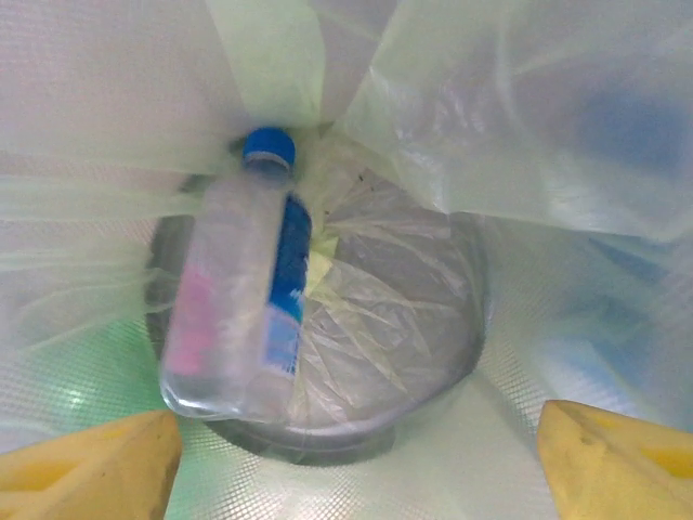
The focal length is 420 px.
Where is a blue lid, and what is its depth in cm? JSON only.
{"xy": [273, 141], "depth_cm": 24.8}
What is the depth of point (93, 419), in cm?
19.3
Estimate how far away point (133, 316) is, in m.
0.241
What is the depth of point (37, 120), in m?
0.134
